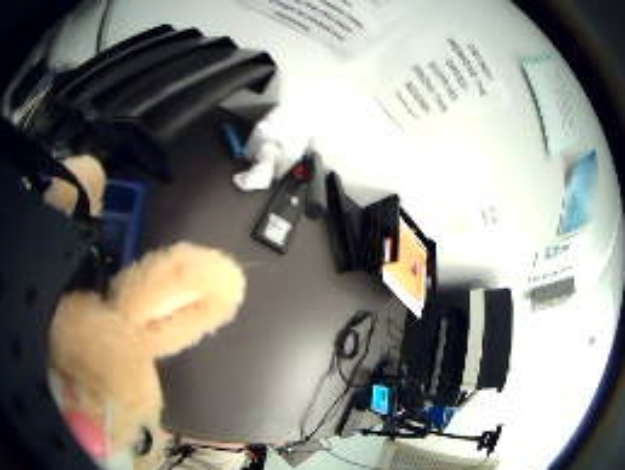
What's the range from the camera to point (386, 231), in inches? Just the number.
20.8
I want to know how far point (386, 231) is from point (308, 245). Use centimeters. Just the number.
24.0
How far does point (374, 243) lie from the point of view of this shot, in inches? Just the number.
21.3
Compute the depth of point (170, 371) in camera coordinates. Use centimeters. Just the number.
21.1
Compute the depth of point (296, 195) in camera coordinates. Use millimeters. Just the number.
455
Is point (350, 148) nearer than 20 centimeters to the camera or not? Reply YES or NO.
NO.
